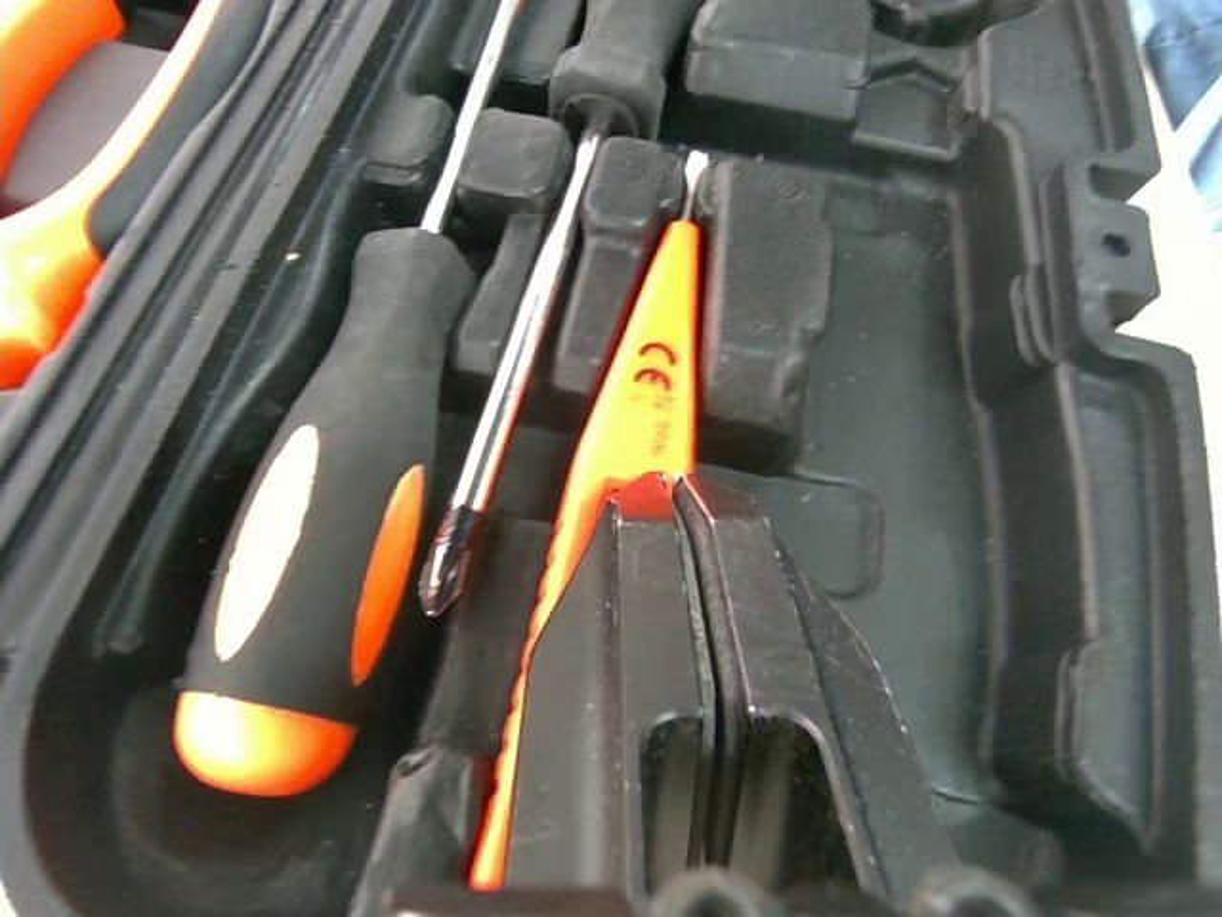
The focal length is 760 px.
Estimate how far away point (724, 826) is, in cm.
6.5
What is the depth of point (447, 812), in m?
0.084
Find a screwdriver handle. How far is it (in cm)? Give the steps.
Pixel: (613, 71)
Opposite edges: (580, 42), (666, 71)
Span in pixels = √((666 − 580)² + (71 − 42)²) = 91 px
Physical span ≈ 1.7 cm
Depth = focal length × physical span ÷ span in pixels = 760 × 1.7 ÷ 91 = 14.2 cm
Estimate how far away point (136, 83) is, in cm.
14.0
